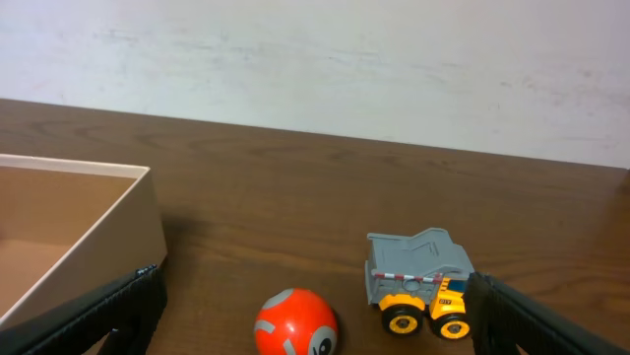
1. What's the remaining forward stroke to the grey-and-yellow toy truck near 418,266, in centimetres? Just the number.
12.5
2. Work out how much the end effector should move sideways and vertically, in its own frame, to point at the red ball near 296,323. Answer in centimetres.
left by 1.0; down by 10.4
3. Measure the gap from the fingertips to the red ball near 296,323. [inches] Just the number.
5.1
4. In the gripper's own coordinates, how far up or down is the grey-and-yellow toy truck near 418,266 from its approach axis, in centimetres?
down by 9.5
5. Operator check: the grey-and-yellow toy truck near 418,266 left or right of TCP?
right
